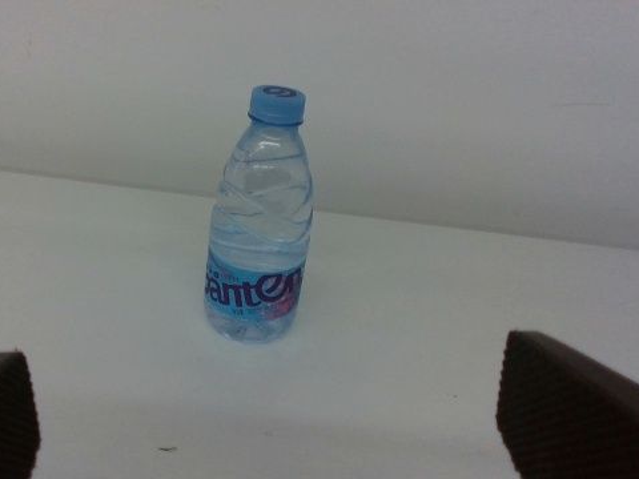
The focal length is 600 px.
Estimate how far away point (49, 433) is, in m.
0.321
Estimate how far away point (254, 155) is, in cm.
33.8
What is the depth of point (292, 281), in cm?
36.8
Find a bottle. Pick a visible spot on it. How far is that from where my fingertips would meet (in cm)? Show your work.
Where the fingertips would meet: at (273, 404), depth ~ 11.9 cm
Bottle: at (262, 208), depth ~ 34.3 cm
Forward = object depth - fingertip depth = 34.3 - 11.9 = 22.4 cm
Right of the fingertips ~ 0.8 cm
Down from the fingertips ~ -5.2 cm
Distance = sqrt(forward**2 + right**2 + down**2) = sqrt(22.4**2 + 0.8**2 + (-5.2)**2) = 23.0 cm
